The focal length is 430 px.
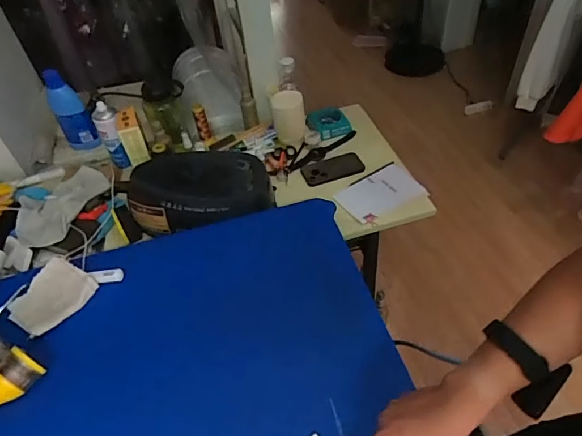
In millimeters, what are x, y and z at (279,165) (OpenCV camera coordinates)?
(-31, -148, 1198)

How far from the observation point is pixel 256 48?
4.115ft

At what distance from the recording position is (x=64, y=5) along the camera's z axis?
2.255 m

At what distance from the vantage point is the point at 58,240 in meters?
1.005

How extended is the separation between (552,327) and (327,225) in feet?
1.975

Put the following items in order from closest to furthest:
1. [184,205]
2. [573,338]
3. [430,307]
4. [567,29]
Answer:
[573,338] → [184,205] → [567,29] → [430,307]

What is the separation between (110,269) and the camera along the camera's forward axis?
876 millimetres

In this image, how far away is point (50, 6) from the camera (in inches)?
89.52

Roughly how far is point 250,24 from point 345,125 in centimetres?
39.3

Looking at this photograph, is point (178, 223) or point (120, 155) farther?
point (120, 155)

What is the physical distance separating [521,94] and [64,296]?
5.992 ft

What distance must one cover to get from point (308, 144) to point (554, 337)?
3.050 feet

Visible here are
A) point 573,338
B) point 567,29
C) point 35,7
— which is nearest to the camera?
point 573,338

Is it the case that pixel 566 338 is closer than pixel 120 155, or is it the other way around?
pixel 566 338

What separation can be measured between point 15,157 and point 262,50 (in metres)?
0.778

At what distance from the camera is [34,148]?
4.515 ft

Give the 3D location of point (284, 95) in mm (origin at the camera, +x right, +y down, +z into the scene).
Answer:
(-17, -346, 1211)

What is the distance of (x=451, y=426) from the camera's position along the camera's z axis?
0.435 meters

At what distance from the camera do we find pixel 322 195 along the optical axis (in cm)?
110.9

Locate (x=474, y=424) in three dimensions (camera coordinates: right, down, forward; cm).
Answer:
(18.8, 21.2, 42.9)

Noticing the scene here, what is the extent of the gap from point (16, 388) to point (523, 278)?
1771 millimetres

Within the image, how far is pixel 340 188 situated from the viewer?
1.104 meters

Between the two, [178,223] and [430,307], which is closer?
[178,223]
